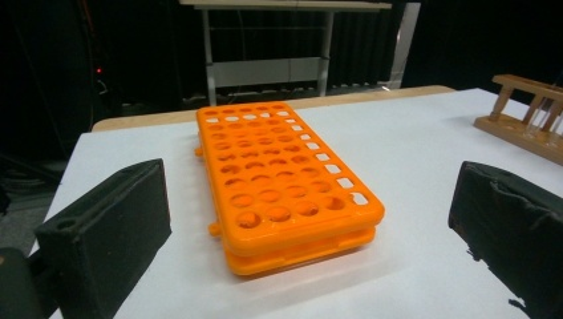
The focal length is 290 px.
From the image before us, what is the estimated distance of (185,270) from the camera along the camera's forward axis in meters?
0.226

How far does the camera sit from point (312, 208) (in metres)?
0.225

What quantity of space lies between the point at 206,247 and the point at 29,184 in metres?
1.471

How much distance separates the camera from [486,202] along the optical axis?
0.074 m

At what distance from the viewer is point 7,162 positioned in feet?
3.631

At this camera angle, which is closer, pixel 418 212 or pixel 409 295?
pixel 409 295

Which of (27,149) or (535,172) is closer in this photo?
(535,172)

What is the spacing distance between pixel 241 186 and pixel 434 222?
192 mm

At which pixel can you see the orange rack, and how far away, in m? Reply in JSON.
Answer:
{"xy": [286, 185], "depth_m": 0.246}

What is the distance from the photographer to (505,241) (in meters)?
0.069

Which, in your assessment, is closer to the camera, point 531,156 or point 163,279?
point 163,279

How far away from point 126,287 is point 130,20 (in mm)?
1861

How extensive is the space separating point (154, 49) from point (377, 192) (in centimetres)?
161.5

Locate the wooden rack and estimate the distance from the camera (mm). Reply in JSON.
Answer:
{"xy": [525, 125], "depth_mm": 458}

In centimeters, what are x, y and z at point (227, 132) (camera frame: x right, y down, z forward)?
(-6.1, -3.1, 32.5)

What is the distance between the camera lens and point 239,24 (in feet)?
6.170

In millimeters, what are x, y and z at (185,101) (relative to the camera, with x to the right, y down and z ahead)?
(-714, -433, 2132)

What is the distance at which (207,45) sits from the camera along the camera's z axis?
63.06 inches

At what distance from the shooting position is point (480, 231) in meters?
0.077
